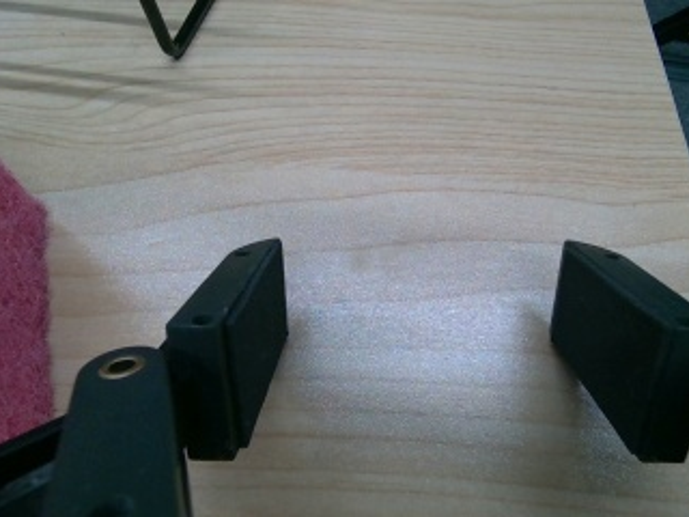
[INFO] point (304, 182) observed depth (cm): 13
[INFO] point (597, 26) z distance from camera (cm): 15
[INFO] camera depth of point (272, 487) (cm): 9
[INFO] point (390, 93) z distance from camera (cm): 14
